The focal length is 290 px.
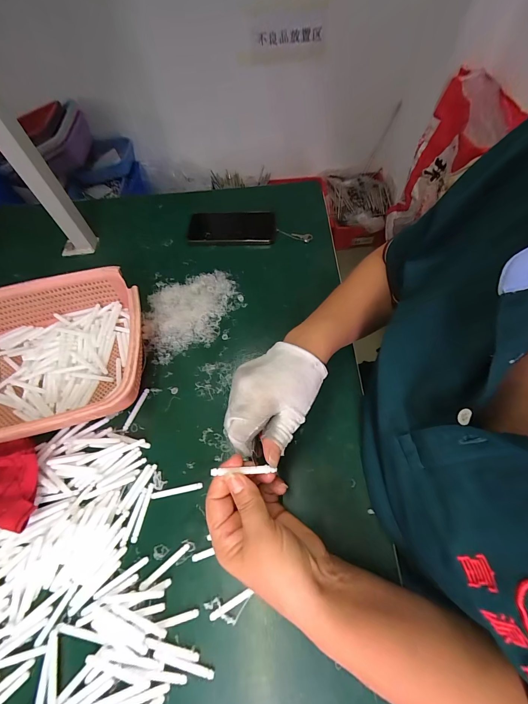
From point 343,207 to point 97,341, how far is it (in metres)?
1.32

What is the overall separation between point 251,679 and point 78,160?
1.68 metres

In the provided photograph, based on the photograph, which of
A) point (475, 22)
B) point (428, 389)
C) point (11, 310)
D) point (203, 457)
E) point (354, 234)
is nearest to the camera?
point (428, 389)

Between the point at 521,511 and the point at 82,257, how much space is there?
0.66 metres

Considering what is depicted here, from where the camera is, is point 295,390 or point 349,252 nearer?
point 295,390

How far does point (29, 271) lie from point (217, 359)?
1.678 feet

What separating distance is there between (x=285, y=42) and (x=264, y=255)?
4.142 feet

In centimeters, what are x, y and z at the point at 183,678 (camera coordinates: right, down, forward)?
(-7.4, 29.6, 26.8)

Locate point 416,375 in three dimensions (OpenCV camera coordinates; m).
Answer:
(0.115, 0.017, 0.219)

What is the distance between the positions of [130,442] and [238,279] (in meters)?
0.29

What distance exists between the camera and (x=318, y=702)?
26.2 centimetres

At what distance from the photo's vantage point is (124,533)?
0.32 m

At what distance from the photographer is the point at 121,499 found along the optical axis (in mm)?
337

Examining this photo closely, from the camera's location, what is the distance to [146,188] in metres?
1.33

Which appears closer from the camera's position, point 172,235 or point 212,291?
point 212,291

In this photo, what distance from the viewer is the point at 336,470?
343 millimetres

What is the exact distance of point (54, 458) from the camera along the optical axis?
1.168ft

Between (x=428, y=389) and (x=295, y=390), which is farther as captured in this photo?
(x=295, y=390)

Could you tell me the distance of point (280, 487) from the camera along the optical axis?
0.27 metres

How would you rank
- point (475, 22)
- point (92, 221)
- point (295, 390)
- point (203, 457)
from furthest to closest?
point (475, 22) → point (92, 221) → point (203, 457) → point (295, 390)

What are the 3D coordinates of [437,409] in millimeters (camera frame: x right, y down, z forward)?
(121, 40, 204)

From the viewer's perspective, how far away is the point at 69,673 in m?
0.27

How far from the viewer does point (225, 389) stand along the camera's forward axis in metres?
0.40
